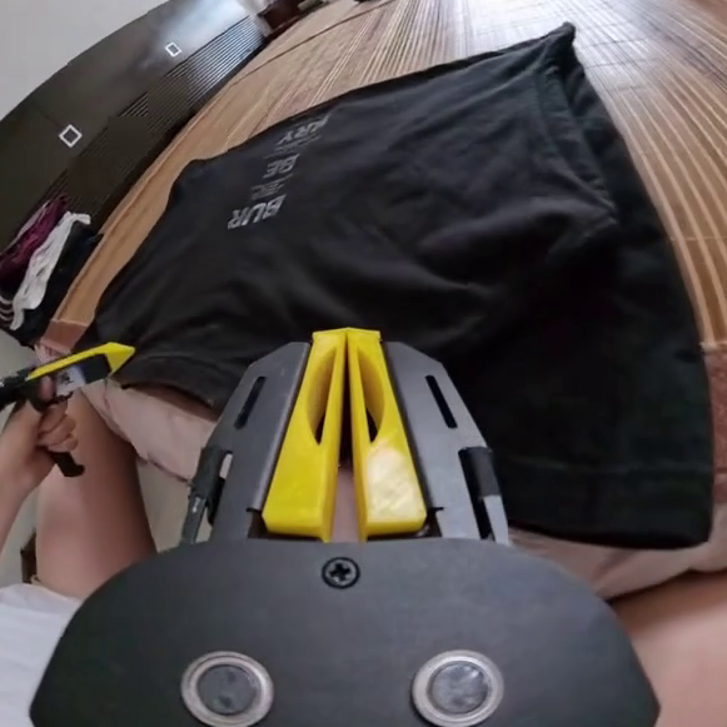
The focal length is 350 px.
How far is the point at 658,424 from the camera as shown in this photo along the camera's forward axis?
0.132m

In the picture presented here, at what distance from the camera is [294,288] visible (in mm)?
323

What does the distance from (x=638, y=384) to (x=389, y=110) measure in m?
0.452

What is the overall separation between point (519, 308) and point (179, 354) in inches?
13.50

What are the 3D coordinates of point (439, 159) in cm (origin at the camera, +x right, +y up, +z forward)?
(7.7, 19.4, 30.3)

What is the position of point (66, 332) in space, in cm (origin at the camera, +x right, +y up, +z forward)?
(-72.1, 4.4, 68.8)

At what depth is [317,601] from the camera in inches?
1.81

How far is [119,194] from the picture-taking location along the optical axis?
140.0cm

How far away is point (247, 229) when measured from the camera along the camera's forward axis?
42.7cm

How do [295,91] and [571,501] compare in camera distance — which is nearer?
[571,501]

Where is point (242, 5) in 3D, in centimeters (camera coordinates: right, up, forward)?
(-99.8, 286.5, 182.8)

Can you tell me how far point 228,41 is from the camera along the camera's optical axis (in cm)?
173.8

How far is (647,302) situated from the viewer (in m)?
0.160

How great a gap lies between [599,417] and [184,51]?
2687 millimetres

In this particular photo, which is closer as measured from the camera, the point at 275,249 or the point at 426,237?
the point at 426,237

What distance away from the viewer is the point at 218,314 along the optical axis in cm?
36.5

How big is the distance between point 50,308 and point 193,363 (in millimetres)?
949

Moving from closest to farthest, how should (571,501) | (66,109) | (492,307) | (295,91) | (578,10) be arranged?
1. (571,501)
2. (492,307)
3. (578,10)
4. (295,91)
5. (66,109)

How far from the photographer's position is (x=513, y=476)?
164 millimetres

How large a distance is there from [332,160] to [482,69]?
239 millimetres

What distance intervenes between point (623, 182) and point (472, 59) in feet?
1.166

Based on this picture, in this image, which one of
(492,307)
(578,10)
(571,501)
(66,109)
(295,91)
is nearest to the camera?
(571,501)

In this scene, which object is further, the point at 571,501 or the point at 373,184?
the point at 373,184
